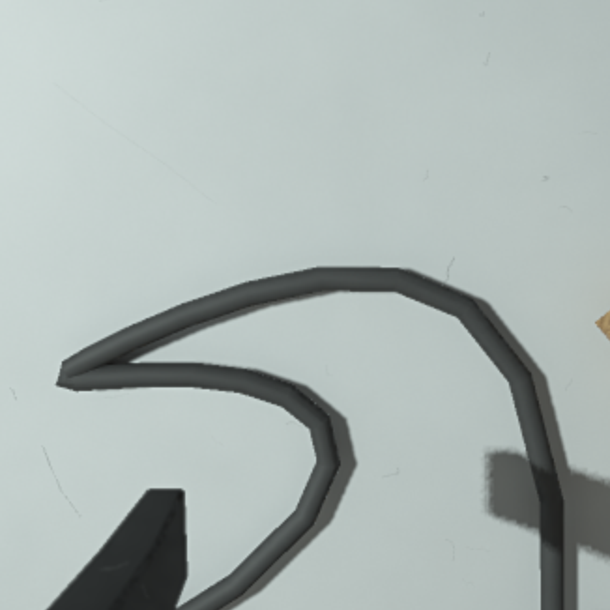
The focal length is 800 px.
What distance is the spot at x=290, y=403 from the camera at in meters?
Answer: 0.204
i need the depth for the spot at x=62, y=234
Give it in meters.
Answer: 0.202
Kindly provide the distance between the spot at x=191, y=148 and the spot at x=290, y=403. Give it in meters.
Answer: 0.068
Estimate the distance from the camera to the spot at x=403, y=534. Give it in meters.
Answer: 0.219
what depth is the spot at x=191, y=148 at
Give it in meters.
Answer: 0.196
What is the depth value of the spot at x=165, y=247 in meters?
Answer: 0.202
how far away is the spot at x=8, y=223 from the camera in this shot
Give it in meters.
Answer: 0.202
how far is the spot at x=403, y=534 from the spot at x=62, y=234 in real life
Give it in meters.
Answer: 0.117
